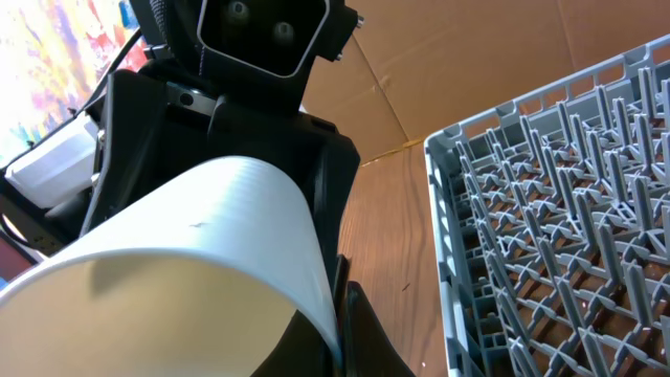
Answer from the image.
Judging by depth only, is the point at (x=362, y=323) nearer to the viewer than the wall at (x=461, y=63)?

yes

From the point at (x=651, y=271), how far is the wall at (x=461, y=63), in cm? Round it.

53 centimeters

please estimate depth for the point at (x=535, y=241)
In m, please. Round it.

0.44 meters

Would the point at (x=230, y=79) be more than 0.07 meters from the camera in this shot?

yes

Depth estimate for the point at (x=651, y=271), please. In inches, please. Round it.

14 inches

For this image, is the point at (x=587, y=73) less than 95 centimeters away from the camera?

yes

